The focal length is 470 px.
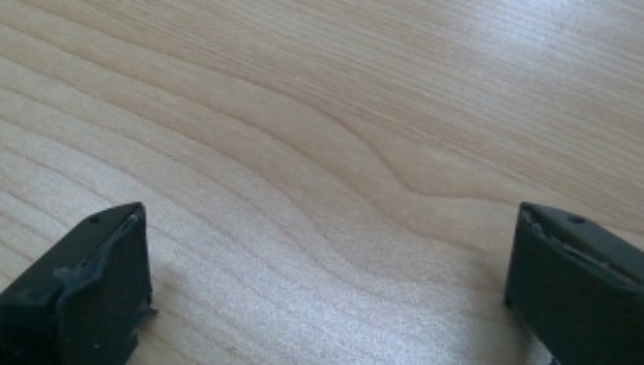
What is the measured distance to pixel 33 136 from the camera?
4.75 inches

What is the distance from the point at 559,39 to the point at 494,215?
6.8 centimetres

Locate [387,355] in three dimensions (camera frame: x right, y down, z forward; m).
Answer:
(0.014, 0.037, 0.099)

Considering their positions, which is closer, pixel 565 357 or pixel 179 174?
pixel 565 357

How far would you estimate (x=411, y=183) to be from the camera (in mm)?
121

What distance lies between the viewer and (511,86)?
0.139 metres

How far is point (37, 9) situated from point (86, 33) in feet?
0.070

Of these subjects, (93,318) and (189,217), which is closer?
(93,318)

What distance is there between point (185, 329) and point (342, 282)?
0.036 metres

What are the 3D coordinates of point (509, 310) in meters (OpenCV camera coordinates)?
(0.042, 0.029, 0.107)

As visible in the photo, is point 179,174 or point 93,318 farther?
point 179,174

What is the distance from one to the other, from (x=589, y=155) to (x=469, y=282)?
0.052 metres

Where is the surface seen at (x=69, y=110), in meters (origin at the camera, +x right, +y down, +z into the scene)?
(-0.070, -0.020, 0.126)

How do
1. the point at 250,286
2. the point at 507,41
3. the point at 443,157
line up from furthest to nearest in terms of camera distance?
the point at 507,41
the point at 443,157
the point at 250,286

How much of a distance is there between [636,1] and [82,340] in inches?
7.32

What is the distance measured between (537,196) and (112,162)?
10.9 cm

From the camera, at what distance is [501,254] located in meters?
0.113

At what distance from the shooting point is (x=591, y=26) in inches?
6.06

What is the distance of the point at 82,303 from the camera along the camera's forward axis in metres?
0.062

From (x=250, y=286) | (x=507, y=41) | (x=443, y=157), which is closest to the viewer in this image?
(x=250, y=286)

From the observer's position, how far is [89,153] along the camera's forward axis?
4.69 inches

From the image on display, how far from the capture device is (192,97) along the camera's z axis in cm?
13.1

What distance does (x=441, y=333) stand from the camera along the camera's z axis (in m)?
0.103
